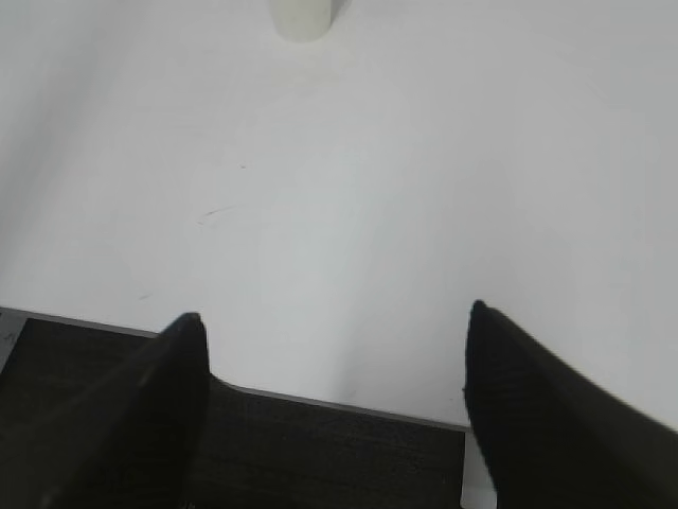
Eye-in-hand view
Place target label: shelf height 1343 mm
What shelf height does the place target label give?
The label gives a shelf height of 1343 mm.
Of the point seen at column 303, row 20 and the surface at column 647, row 224, which lies nearer to the camera?
the surface at column 647, row 224
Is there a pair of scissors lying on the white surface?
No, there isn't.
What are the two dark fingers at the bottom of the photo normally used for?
Gripping and picking things up.
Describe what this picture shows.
Two dark gripper fingers reach in over the edge of a mostly bare white surface with a few faint marks, with a pale rounded object partly visible at the top and a dark area below.
